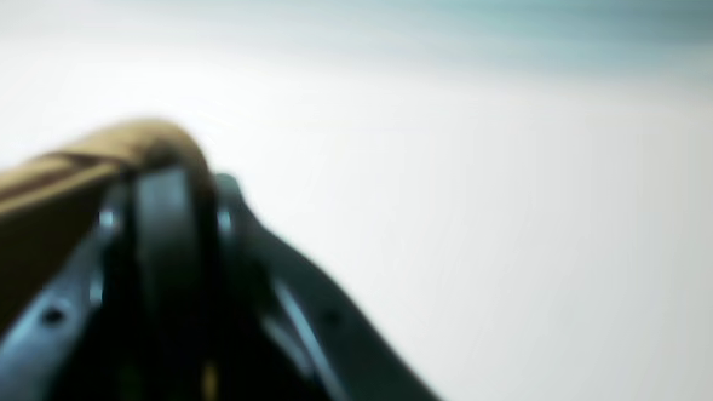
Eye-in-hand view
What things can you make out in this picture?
Dark gripper jaws, tan fabric-like material, a pale surface

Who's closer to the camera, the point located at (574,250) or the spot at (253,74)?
the point located at (574,250)

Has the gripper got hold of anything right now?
Yes, it seems to be holding something tan and folded that looks like cloth.

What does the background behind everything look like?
It's a plain, blurry white surface with a pale blue-green band along the top.

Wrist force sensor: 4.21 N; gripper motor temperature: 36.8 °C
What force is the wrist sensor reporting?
4.21 N

